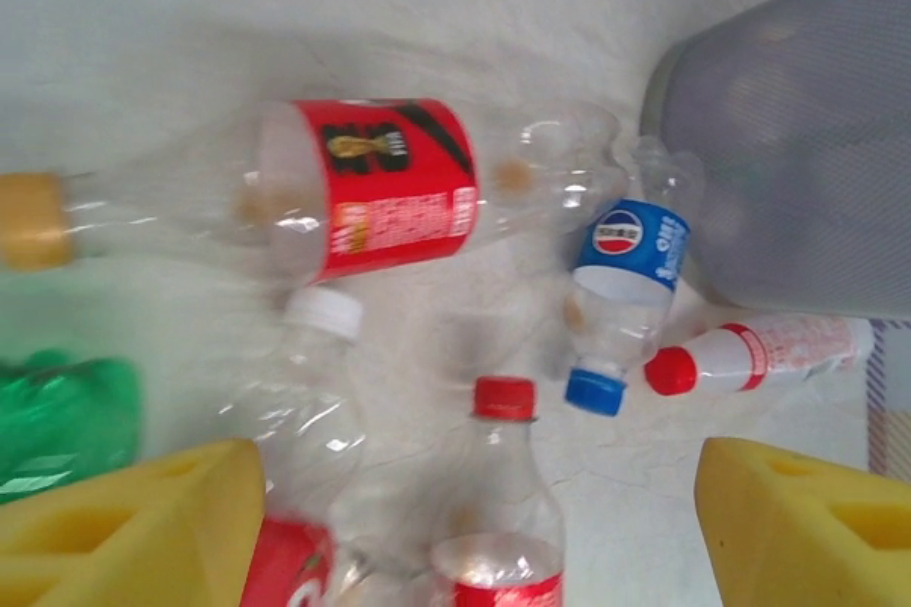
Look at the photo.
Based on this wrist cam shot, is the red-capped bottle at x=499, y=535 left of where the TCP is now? no
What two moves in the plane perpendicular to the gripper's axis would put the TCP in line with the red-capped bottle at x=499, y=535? right: 1.0 centimeters and down: 15.9 centimeters
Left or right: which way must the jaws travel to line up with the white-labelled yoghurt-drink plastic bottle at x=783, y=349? right
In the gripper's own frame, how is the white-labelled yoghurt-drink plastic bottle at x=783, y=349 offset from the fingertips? right: 21.1 centimeters, down: 16.8 centimeters and forward: 26.4 centimeters
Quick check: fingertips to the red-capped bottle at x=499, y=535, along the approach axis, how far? approximately 11.2 centimeters
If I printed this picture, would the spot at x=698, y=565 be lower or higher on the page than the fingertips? lower
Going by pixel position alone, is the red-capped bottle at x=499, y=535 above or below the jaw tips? below
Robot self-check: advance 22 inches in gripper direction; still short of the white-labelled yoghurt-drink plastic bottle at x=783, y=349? no
